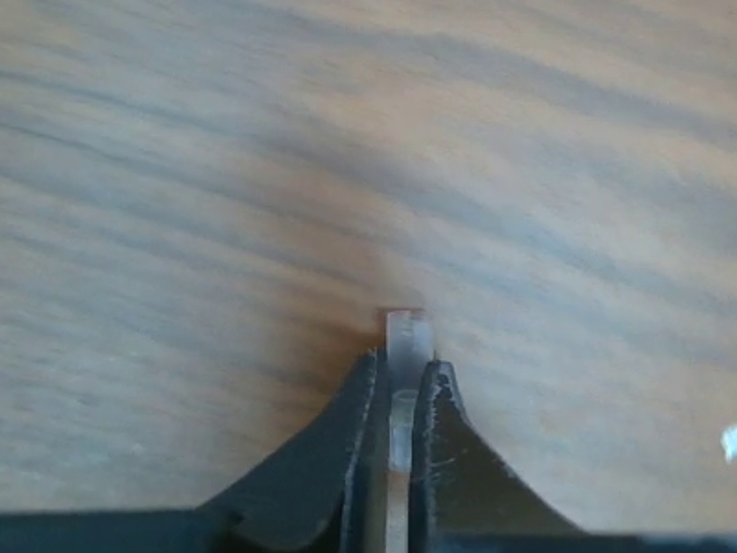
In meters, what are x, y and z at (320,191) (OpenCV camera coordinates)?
(-0.009, -0.017, 0.146)

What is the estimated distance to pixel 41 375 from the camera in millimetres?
149

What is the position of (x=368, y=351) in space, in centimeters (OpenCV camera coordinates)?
(0.0, 1.4, 14.0)

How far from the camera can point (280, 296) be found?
0.149 meters

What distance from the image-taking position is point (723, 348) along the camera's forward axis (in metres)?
0.155

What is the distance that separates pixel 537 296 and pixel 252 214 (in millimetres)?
62

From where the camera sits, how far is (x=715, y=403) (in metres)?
0.157

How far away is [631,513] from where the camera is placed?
159 mm

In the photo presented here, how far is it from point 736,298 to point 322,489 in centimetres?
11.7

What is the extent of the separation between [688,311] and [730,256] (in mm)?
16

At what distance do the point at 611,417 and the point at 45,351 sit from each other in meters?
0.119

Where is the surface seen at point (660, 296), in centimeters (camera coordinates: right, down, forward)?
(6.5, 0.4, 15.3)

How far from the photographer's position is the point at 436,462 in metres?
0.089

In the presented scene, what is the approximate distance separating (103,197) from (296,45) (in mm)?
48

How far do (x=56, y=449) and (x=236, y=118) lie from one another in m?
0.075

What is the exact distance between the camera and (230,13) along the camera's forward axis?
141mm

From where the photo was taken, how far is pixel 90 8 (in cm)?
13.9

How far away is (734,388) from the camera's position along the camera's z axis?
0.513 ft
